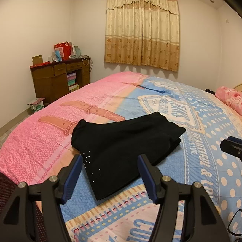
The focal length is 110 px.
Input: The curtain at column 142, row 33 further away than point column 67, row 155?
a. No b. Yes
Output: b
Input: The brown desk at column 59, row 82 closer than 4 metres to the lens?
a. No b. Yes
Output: b
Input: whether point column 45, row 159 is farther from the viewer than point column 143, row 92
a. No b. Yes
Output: a
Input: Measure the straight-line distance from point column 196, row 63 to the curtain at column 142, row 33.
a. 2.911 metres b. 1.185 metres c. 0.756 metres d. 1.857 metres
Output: b
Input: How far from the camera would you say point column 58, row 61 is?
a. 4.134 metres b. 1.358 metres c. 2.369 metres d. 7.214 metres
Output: b
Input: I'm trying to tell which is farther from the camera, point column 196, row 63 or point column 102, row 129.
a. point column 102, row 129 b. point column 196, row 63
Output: b
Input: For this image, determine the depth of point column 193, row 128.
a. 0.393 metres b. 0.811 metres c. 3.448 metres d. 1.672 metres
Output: a
